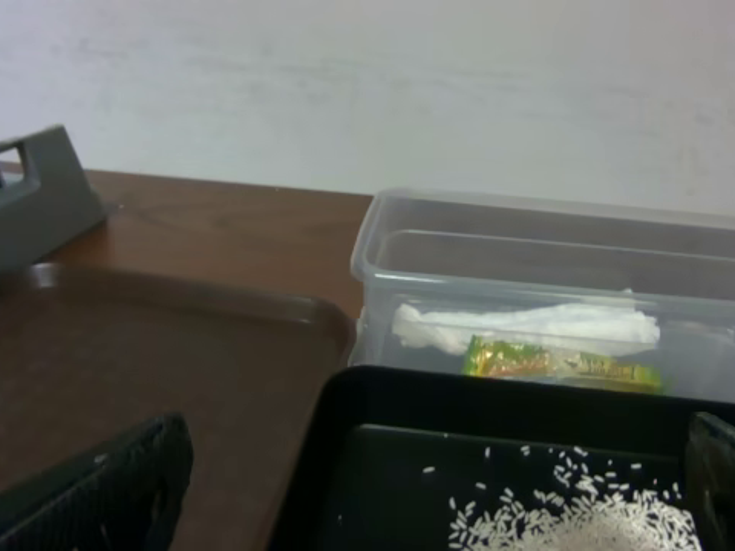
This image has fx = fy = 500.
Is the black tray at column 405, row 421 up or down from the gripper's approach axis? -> down
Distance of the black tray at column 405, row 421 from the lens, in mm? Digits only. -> 306
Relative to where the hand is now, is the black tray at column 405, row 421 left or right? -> left
